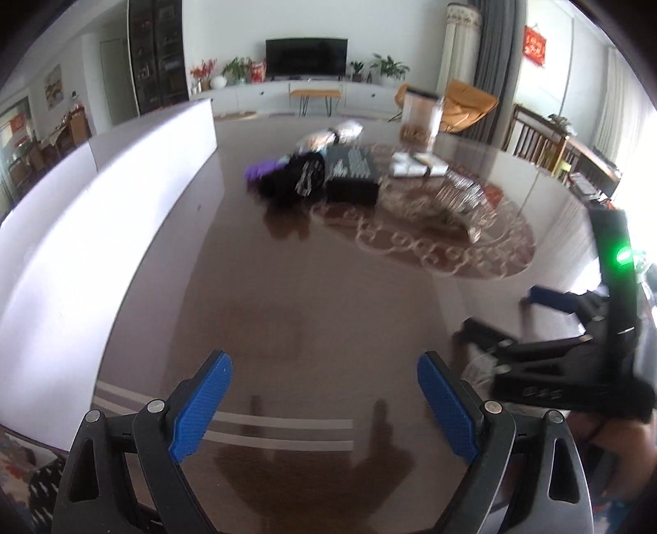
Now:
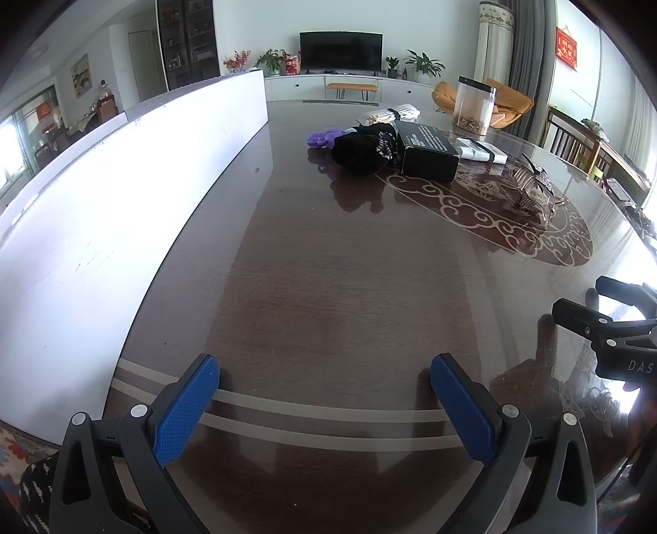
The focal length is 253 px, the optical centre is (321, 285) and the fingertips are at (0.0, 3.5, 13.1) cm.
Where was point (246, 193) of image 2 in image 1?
[190, 231]
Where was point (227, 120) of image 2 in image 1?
[174, 161]
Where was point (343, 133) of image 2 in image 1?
[274, 167]
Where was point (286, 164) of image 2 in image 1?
[231, 193]
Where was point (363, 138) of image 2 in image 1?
[285, 175]
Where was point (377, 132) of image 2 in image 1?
[303, 163]
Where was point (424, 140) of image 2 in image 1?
[348, 167]
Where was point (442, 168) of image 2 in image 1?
[362, 194]
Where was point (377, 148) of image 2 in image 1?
[296, 184]
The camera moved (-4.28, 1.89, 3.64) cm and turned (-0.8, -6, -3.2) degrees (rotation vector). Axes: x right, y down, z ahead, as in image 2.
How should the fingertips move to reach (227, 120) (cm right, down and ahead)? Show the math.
Match in image 1: (174, 161)
Lens distortion: too large to triangulate
Depth by eye ~ 23.0 cm
Right of the camera ~ -10.8 cm
Down from the camera ~ -18.8 cm
Offset = (right, down, depth) - fingertips = (-10.8, -18.8, 23.0) - (0.0, 3.5, 13.1) = (-10.8, -22.3, 9.9) cm
Between the fingers? no
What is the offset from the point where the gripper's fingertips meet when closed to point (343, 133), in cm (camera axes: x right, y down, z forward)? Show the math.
Match in image 1: (274, 167)
Lens distortion: too large to triangulate
Depth by eye ~ 25.7 cm
Right of the camera ~ 2.5 cm
Down from the camera ~ -17.7 cm
Offset = (right, down, depth) - fingertips = (2.5, -17.7, 25.7) - (0.0, 3.5, 13.1) = (2.5, -21.2, 12.6) cm
Between the fingers? no
